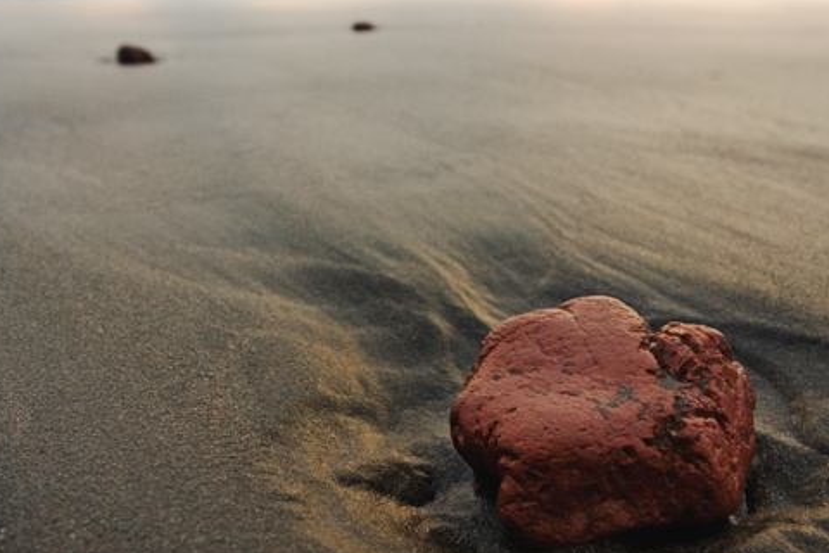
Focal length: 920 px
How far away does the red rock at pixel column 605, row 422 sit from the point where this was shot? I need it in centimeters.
45.0
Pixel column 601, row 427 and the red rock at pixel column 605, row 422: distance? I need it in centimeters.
0.4
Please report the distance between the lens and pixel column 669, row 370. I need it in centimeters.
48.1
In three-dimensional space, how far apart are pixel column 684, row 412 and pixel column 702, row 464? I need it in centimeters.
2.8
